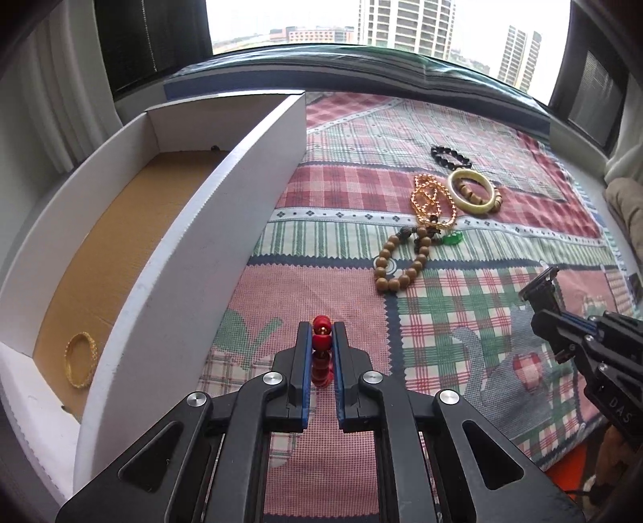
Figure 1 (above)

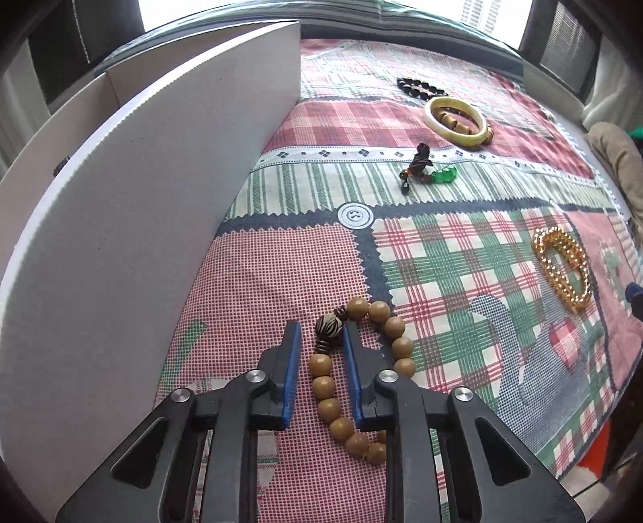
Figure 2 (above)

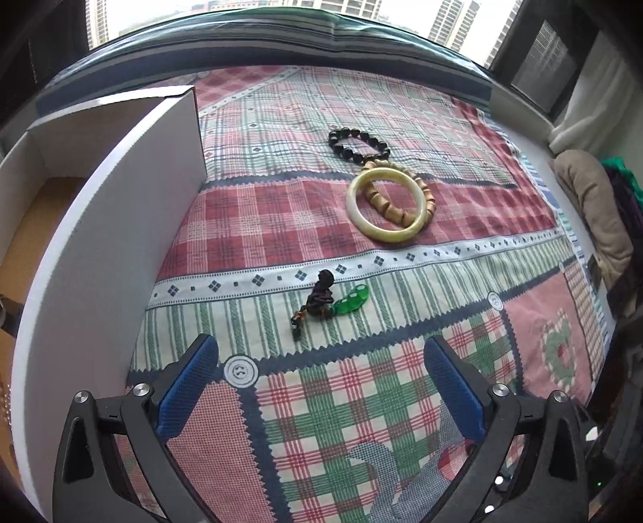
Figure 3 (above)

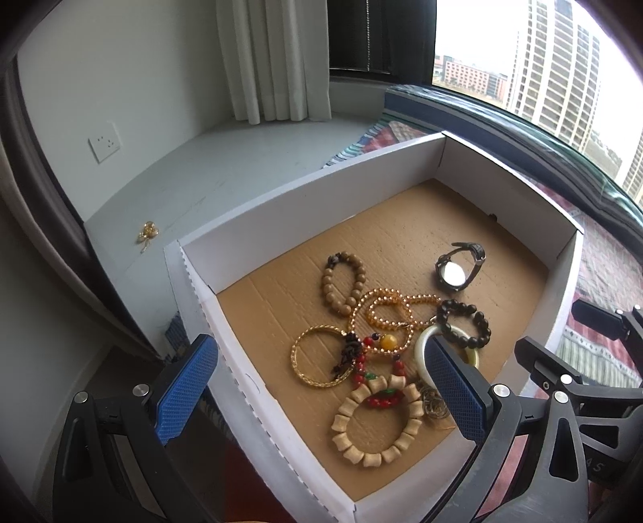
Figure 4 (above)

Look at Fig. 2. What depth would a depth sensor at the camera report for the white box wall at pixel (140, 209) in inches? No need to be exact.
Approximately 3 inches
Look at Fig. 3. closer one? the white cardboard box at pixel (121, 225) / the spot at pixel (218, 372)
The white cardboard box at pixel (121, 225)
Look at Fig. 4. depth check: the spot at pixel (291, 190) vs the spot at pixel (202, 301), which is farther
The spot at pixel (291, 190)
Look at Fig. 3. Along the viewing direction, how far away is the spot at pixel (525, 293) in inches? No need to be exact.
Approximately 9 inches
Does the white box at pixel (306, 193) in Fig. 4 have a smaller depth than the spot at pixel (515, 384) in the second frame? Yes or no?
No
